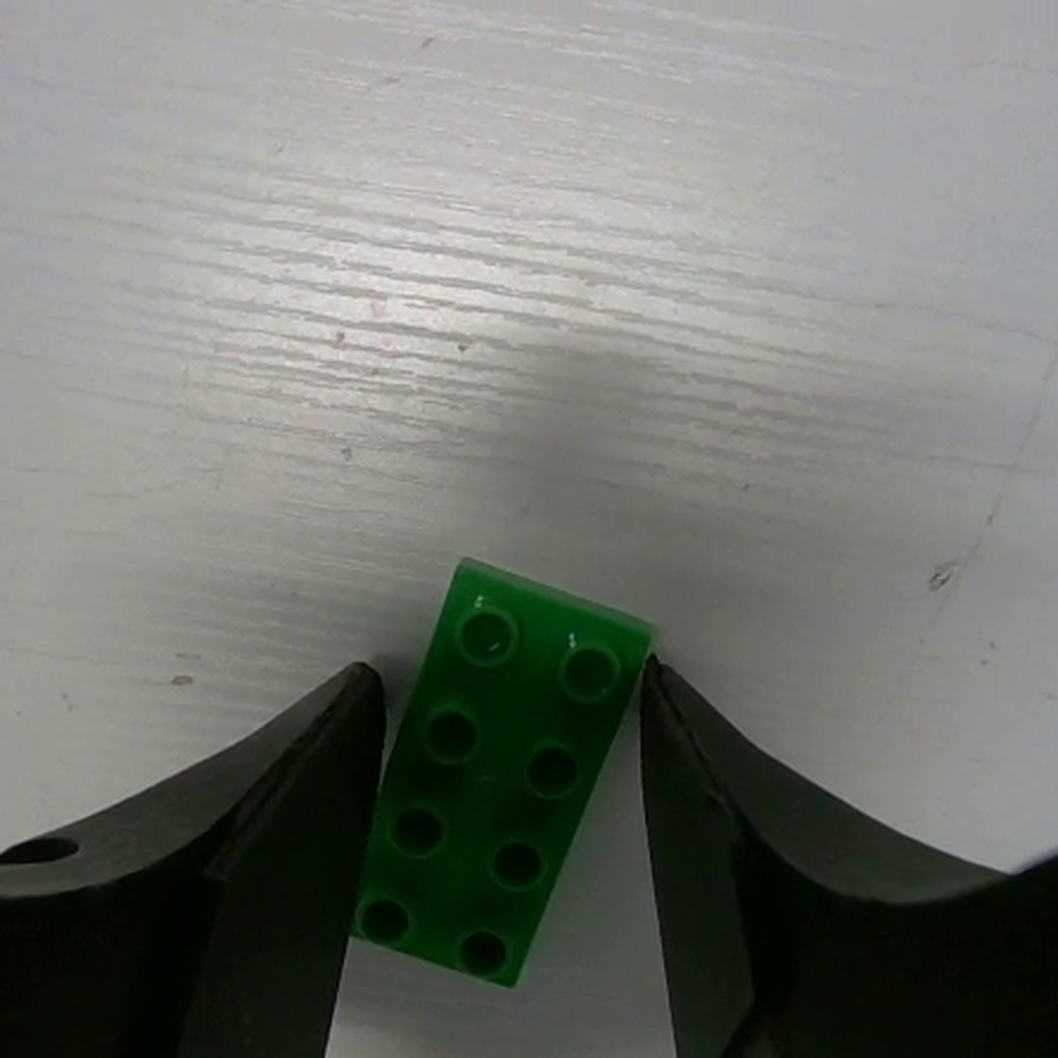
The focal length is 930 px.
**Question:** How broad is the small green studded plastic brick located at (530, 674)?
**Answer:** 1.2 in

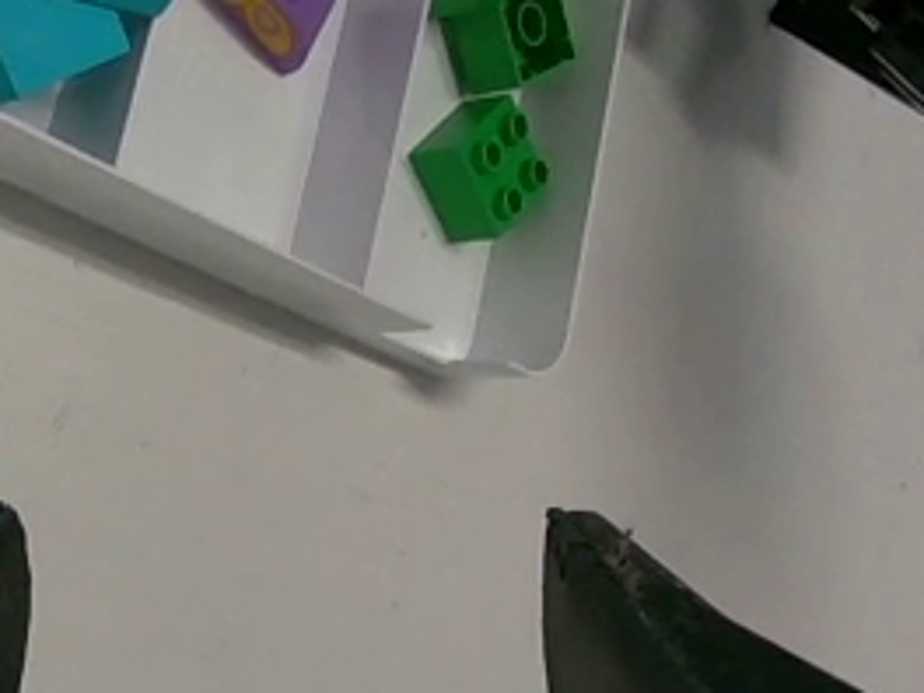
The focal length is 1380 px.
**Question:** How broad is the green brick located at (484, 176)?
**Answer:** 1.4 in

